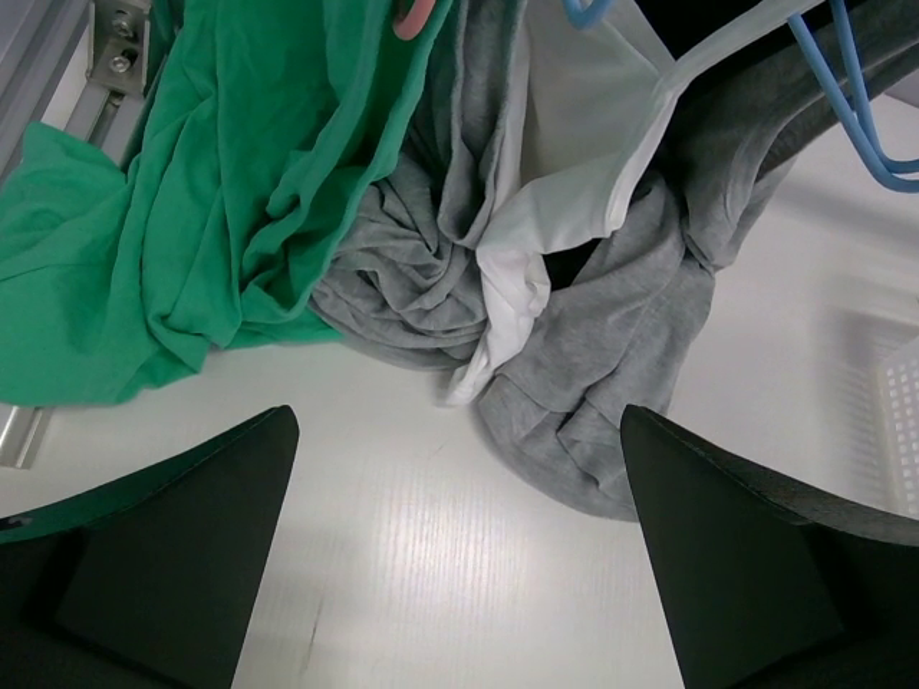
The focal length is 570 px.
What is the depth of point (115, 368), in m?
0.315
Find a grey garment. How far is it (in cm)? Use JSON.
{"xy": [610, 340], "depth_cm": 39.4}
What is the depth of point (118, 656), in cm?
7.6
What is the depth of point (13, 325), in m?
0.285
